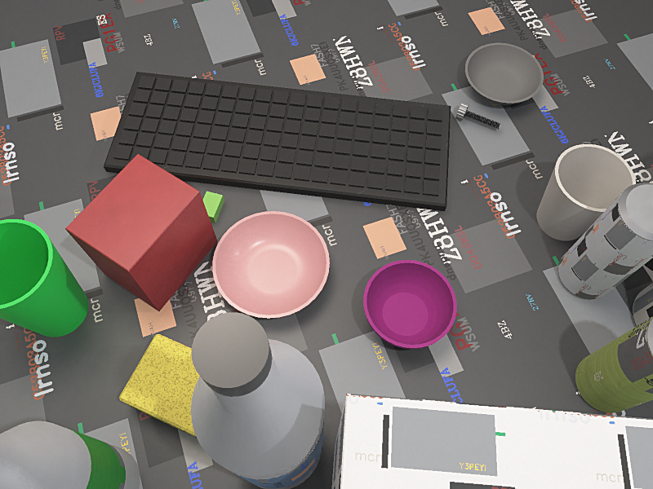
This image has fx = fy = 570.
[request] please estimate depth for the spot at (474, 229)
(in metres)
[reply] 0.586 meters
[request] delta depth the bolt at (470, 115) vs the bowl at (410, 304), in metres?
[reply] 0.089 meters
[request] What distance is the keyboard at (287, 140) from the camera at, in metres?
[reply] 0.610 meters
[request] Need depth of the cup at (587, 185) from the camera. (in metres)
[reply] 0.572 meters
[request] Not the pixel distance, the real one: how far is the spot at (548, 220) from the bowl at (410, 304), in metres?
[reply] 0.162 meters
